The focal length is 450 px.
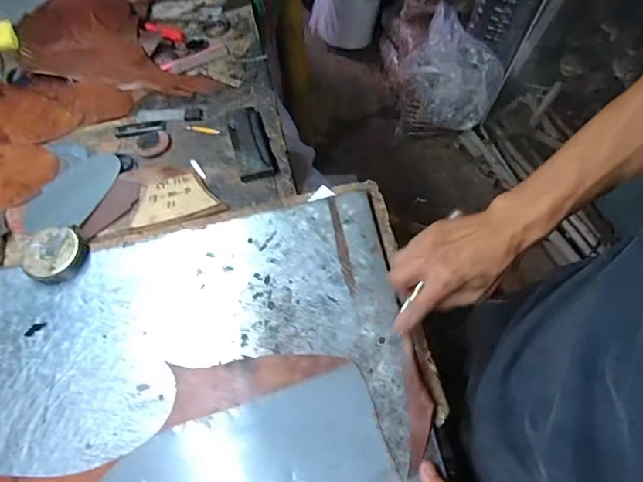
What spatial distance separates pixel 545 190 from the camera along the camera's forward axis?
410mm

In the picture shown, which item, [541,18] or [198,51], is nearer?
[198,51]

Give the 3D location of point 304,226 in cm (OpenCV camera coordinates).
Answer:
(-2.2, -1.9, 57.9)

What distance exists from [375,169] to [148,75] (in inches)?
46.04

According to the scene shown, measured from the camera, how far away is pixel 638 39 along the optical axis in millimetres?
1355

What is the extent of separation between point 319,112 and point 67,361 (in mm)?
1563

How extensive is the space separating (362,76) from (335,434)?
6.086 ft

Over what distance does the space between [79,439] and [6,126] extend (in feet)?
1.866

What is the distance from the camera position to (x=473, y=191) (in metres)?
1.754

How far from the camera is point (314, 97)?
190.5 centimetres

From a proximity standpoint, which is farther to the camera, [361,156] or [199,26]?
[361,156]

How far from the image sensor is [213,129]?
0.734 meters

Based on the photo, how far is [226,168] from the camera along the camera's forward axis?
692 millimetres

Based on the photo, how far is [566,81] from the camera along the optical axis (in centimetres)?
156.9

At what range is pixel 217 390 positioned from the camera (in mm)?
492

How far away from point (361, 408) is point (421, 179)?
1.468 m

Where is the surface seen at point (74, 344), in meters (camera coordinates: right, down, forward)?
(-0.299, 0.125, 0.539)

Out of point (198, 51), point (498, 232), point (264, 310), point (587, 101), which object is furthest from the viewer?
point (587, 101)

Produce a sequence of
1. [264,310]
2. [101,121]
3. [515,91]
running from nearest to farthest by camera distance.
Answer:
[264,310] → [101,121] → [515,91]

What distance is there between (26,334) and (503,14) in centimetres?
168.9

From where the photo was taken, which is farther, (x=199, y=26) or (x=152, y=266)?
(x=199, y=26)

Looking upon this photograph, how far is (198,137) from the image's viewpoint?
0.728 metres

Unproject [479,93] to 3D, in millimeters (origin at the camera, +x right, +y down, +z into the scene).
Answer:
(551, -514, 1553)
